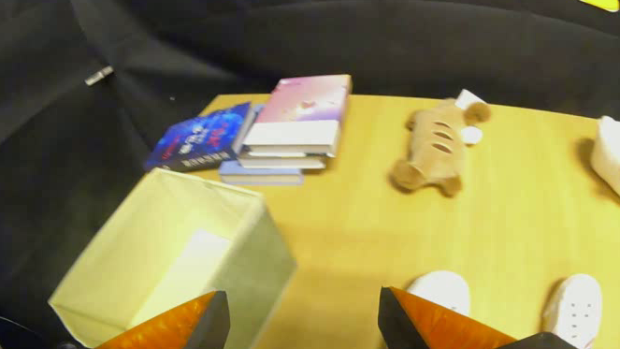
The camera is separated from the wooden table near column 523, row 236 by 14.5 inches.
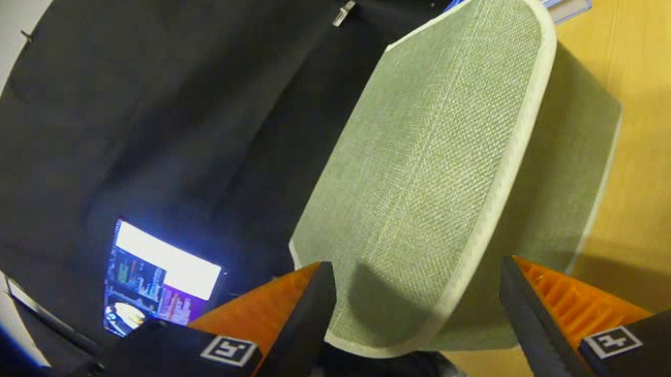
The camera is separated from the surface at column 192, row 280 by 36.2 inches.
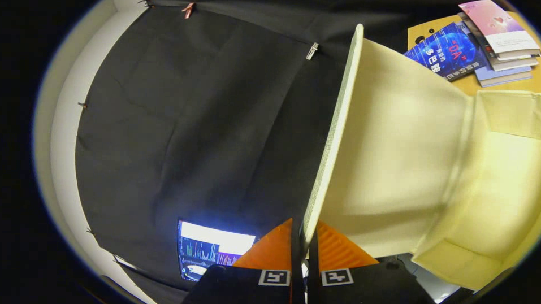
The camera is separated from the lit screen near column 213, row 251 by 27.4 inches.
